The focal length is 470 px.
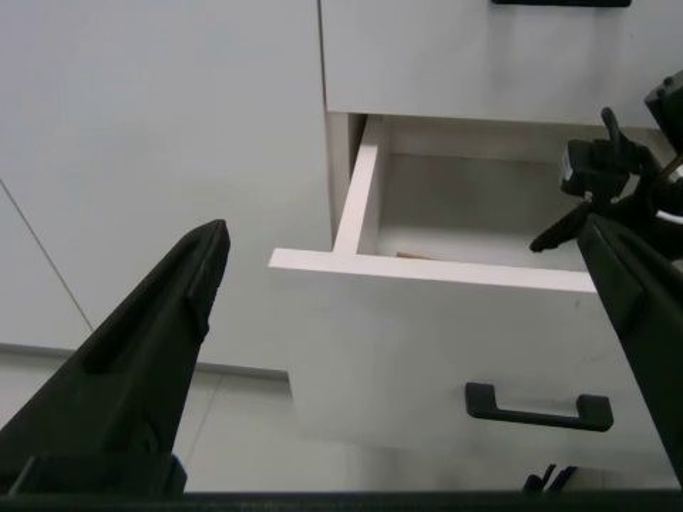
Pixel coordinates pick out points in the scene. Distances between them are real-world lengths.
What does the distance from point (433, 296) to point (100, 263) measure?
0.478 meters

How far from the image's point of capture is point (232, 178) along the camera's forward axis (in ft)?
1.606

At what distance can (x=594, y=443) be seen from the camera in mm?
351

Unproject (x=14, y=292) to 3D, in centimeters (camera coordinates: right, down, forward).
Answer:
(-44.1, 5.0, 65.9)

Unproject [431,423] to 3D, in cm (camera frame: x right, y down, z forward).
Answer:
(7.2, 13.4, 36.5)

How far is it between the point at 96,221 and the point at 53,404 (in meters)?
0.541

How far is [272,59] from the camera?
0.407m

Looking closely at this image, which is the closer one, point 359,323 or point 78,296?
point 359,323

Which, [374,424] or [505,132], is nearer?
[374,424]

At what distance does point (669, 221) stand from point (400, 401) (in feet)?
0.769

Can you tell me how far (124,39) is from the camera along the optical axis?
1.367ft

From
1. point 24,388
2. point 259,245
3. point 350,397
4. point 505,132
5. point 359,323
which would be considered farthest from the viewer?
point 24,388

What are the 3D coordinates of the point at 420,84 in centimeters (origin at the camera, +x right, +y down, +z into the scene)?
(6.9, -14.9, 40.2)

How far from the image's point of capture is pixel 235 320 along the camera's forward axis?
2.067 ft

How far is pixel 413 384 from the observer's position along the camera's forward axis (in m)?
0.337

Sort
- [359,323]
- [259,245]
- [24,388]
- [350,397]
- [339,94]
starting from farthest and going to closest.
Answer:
1. [24,388]
2. [259,245]
3. [339,94]
4. [350,397]
5. [359,323]

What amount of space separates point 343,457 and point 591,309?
1.700 feet

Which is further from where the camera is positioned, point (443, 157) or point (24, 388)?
point (24, 388)

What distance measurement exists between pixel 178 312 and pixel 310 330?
0.219 meters

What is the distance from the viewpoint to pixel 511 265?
50.9 cm

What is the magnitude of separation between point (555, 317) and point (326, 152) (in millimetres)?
270

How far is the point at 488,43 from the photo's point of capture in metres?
0.373

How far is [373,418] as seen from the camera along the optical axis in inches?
14.64
